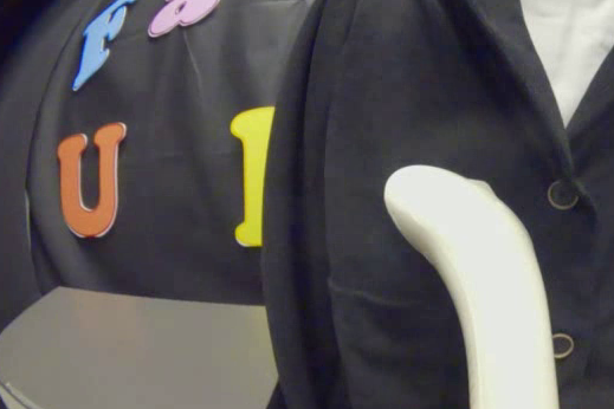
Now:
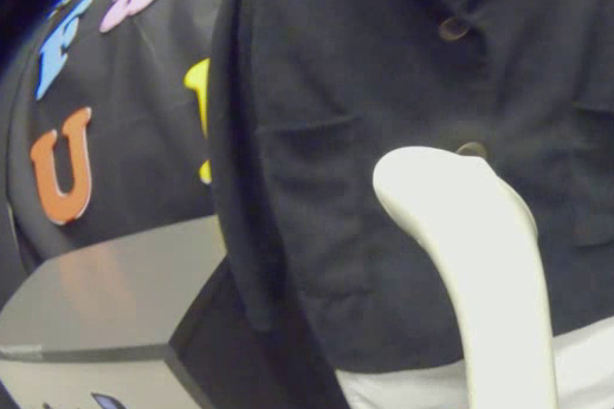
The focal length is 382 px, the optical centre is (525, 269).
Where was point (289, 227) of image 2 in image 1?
[360, 389]
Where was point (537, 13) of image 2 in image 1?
out of view
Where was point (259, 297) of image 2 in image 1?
out of view
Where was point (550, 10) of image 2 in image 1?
out of view
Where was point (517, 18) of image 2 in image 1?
out of view
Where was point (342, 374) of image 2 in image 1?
out of view
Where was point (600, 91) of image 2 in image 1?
out of view
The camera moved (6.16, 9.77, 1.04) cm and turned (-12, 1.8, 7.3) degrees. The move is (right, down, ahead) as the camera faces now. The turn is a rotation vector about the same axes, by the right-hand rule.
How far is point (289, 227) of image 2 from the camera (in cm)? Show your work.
Same point in image 1: (360, 389)
Lens distortion: too large to triangulate
Depth by eye: about 24.7 cm
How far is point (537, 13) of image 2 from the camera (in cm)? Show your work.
Same point in image 1: out of view, so can't triangulate
Depth by eye: about 24.6 cm
